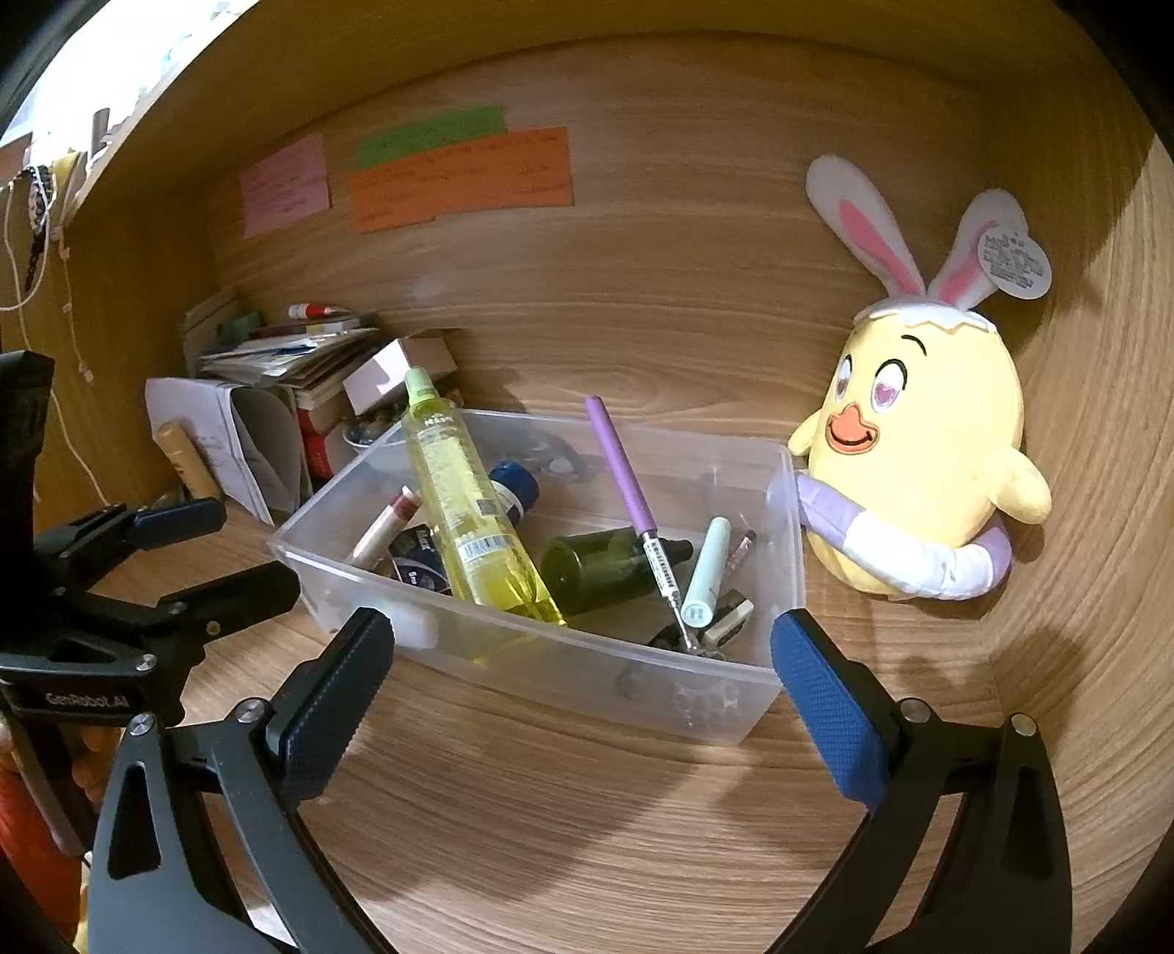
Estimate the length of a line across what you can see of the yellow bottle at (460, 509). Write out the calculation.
Physical size: about 4.1 cm
Edge pixels: (431, 525), (496, 492)
Size in pixels = sqrt((496 - 431)^2 + (525 - 492)^2) = 73 px
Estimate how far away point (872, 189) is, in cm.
19.2
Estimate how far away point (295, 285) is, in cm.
37.8
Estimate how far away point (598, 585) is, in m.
0.222
